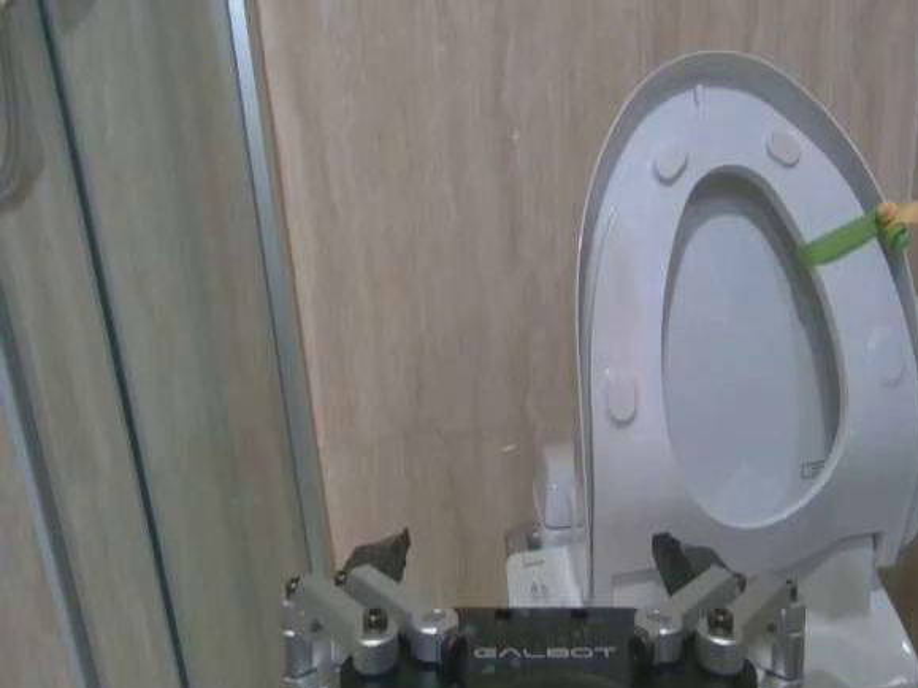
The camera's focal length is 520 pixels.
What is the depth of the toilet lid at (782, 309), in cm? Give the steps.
Actual size: about 37.4 cm
Edge pixels: (577, 327), (914, 299)
Size in pixels = sqrt((914 - 577)^2 + (327 - 299)^2) = 338 px
Depth = focal length * actual size / size in pixels = 520 * 37.4 / 338 = 57.5 cm
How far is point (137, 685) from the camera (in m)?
0.491
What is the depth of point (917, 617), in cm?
96.9
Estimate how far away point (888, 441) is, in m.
0.559
